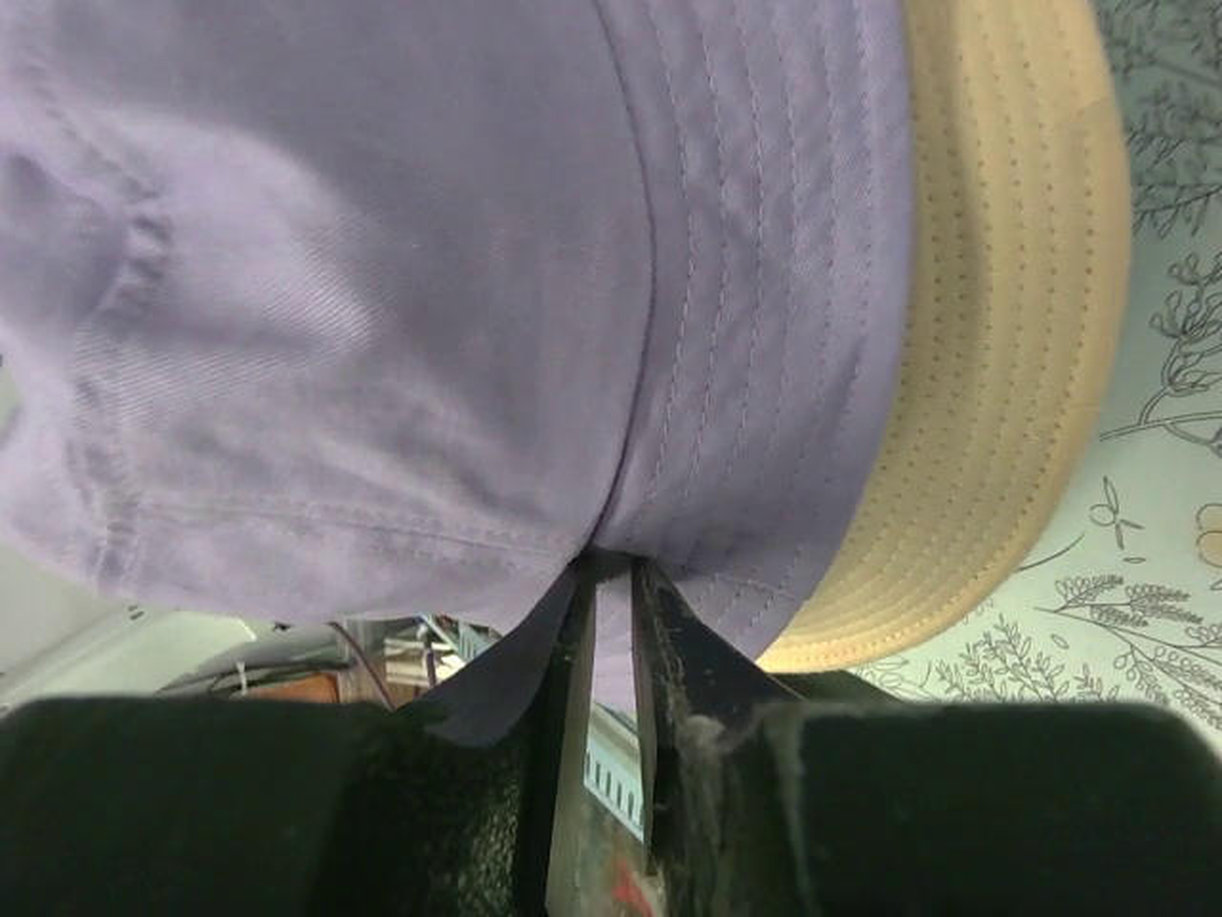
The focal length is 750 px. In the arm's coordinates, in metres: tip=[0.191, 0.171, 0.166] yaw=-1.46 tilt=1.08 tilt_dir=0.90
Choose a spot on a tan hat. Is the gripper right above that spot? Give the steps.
Tan hat: pixel (1020, 262)
Going straight down, the gripper lands at: (614, 560)
Gap right in the picture: about 0.046 m
Gap up in the picture: about 0.057 m
Picture right, in the arm's axes = (cos(yaw), sin(yaw)) = (cos(-1.46), sin(-1.46)) = (0.111, -0.994)
Picture up, in the arm's axes = (-sin(yaw), cos(yaw)) = (0.994, 0.111)
Move = gap right * picture right + gap up * picture up = 0.046 * (0.111, -0.994) + 0.057 * (0.994, 0.111) = (0.062, -0.039) m
Goal = tip + move = (0.191, 0.171) + (0.062, -0.039) = (0.253, 0.132) m
Length of the move = sqrt(0.062^2 + (-0.039)^2) = 0.073 m
Lined up (within 0.02 m)? 0.073 >= 0.02, so no
